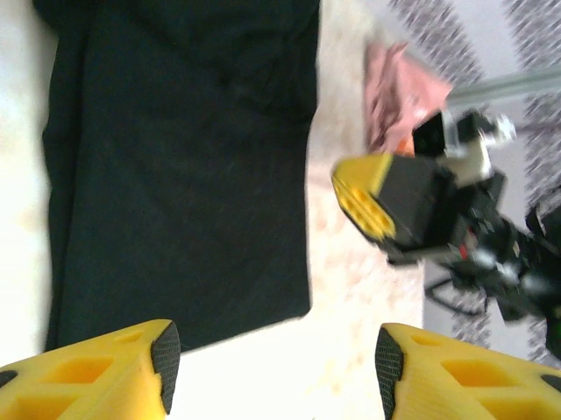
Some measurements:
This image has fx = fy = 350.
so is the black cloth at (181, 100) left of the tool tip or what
Yes
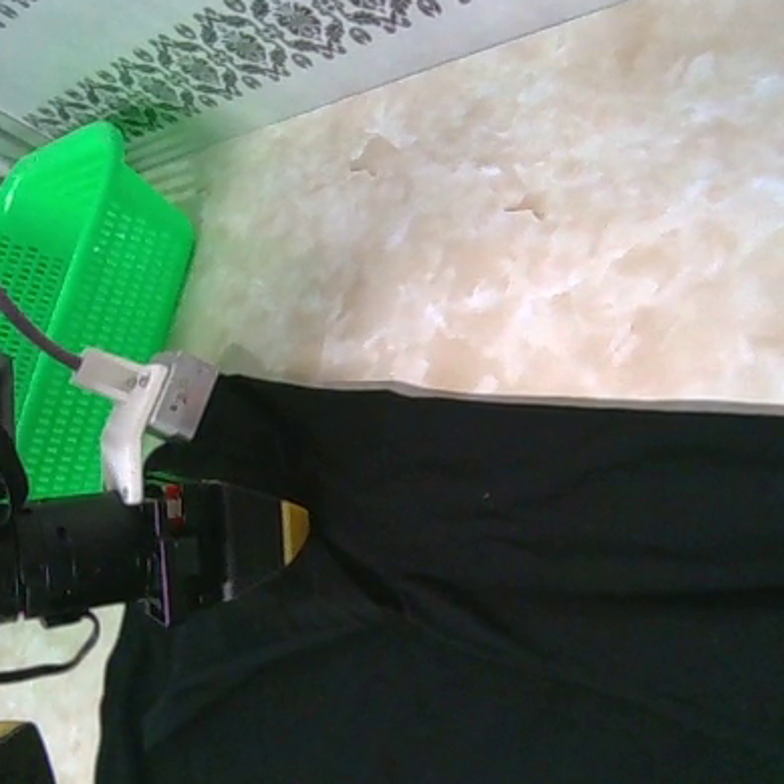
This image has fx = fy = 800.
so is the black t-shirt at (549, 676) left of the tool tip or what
No
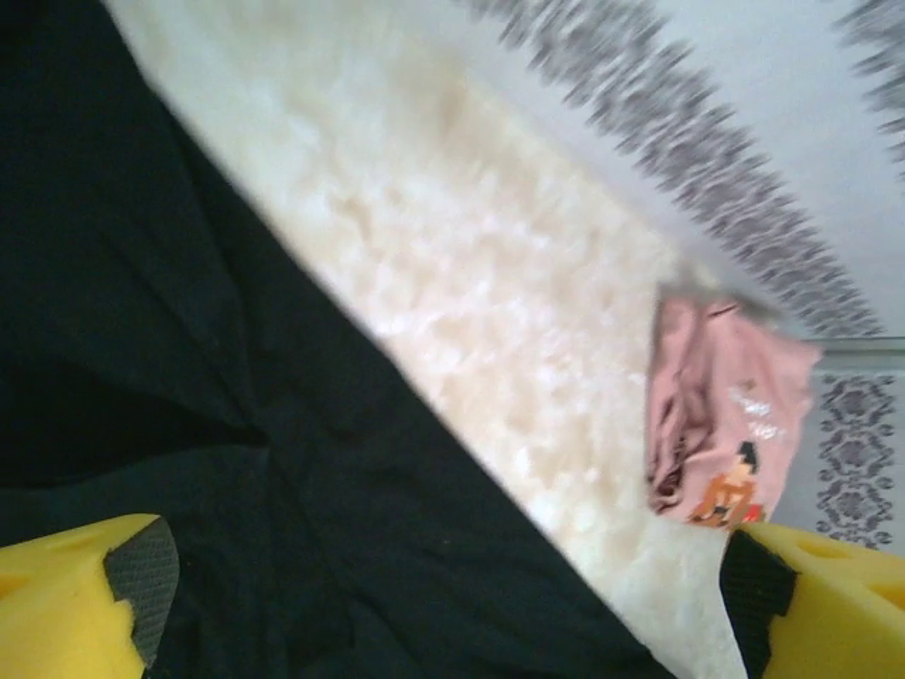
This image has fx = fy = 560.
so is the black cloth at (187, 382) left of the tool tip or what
Yes
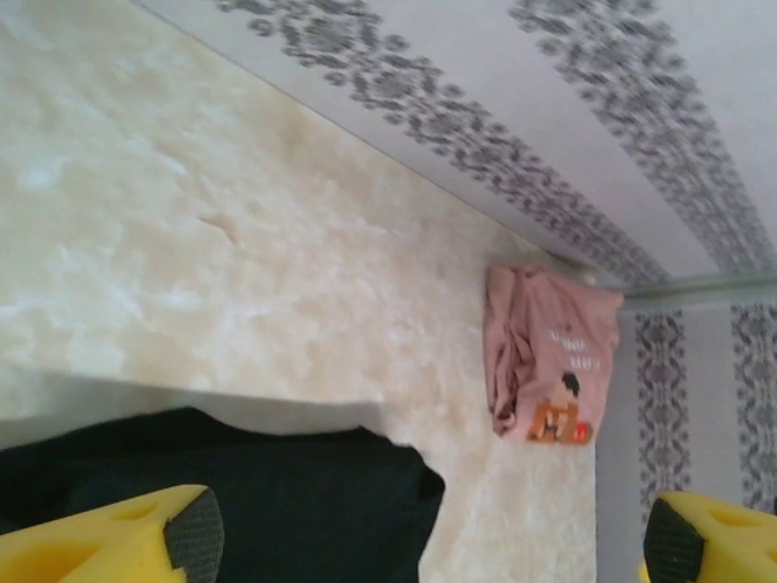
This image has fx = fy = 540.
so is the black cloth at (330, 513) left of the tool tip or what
Yes
